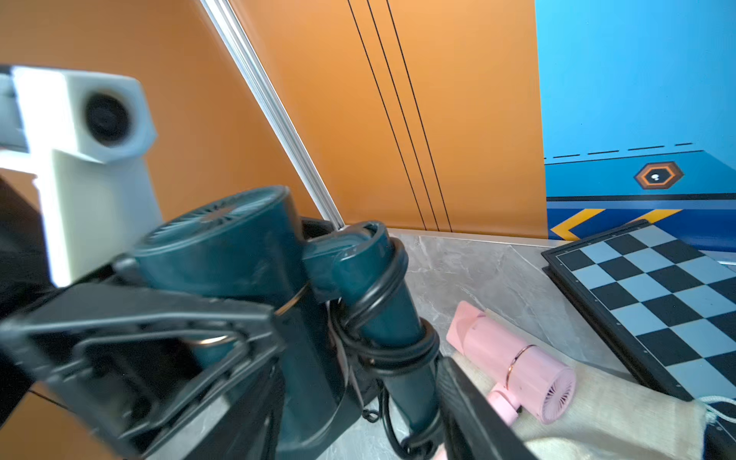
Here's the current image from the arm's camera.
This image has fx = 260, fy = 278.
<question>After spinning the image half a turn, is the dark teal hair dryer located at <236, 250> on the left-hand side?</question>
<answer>No.</answer>
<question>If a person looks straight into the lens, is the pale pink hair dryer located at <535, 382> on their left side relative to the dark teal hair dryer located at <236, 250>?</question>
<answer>Yes.</answer>
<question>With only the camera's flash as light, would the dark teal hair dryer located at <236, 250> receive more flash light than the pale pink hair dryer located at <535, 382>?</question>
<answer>Yes.</answer>
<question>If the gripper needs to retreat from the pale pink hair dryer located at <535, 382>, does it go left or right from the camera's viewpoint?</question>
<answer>Left.</answer>
